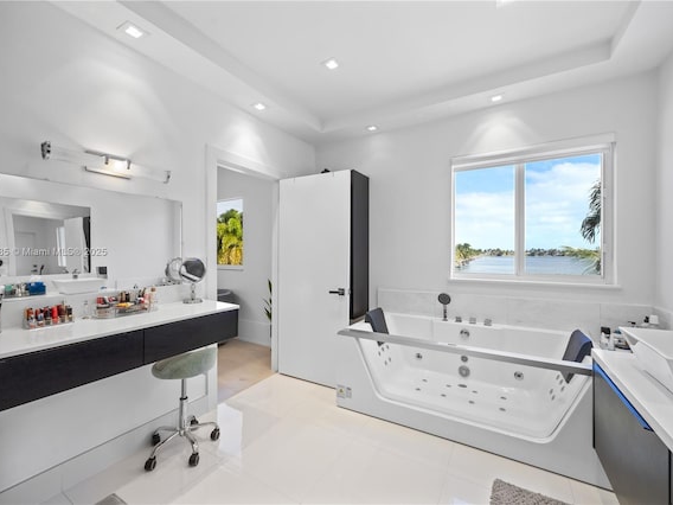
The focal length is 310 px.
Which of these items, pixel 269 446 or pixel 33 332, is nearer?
pixel 33 332

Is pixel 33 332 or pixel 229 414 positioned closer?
pixel 33 332

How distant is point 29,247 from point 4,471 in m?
1.14

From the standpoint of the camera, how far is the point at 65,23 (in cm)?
176

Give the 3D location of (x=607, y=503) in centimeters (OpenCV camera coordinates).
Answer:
(147, 136, 168)

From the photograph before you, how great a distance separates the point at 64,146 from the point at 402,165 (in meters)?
2.84

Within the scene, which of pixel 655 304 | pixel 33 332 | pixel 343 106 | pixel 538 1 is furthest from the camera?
pixel 343 106

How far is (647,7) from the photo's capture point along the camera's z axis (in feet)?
5.69

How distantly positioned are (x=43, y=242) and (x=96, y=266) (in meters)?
0.29

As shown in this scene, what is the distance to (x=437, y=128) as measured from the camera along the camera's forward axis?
3.21 m

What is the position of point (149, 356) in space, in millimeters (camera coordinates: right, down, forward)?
(-1068, 593, 1753)

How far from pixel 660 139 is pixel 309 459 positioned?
3.41m

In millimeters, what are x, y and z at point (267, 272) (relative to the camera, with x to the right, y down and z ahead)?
(-1002, 281, 4438)

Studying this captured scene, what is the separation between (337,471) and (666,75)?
3.54m

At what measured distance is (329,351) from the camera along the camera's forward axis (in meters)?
3.15

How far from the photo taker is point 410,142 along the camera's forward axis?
11.0 ft

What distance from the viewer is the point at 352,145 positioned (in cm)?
370

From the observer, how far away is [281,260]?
3.46 m

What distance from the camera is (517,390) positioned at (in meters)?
2.58

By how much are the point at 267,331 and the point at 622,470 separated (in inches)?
150

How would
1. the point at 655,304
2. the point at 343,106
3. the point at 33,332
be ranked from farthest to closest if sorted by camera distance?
the point at 343,106 > the point at 655,304 > the point at 33,332

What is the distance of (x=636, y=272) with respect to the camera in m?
2.44

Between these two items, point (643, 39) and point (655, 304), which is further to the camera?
point (655, 304)
